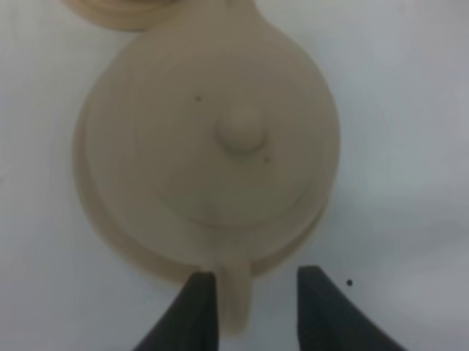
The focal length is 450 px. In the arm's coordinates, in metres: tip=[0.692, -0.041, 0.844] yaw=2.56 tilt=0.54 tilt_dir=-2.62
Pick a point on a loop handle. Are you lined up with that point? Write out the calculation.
Loop handle: at (234, 292)
Where the gripper would land: (190, 259)
Error right in the image ≈ 0.021 m
Error up in the image ≈ -0.016 m
Image right, in the arm's axes = (cos(yaw), sin(yaw)) = (cos(2.56), sin(2.56)) = (-0.836, 0.549)
Image up, in the arm's axes = (-sin(yaw), cos(yaw)) = (-0.549, -0.836)
Move = error right × image right + error up × image up = 0.021 × (-0.836, 0.549) + (-0.016) × (-0.549, -0.836) = (-0.009, 0.025) m
Target = tip + move = (0.692, -0.041) + (-0.009, 0.025) = (0.683, -0.016) m
Length of the move = √((-0.009)² + 0.025²) = 0.027 m
Lined up (within 0.02 m)? 0.027 ≥ 0.02, so no
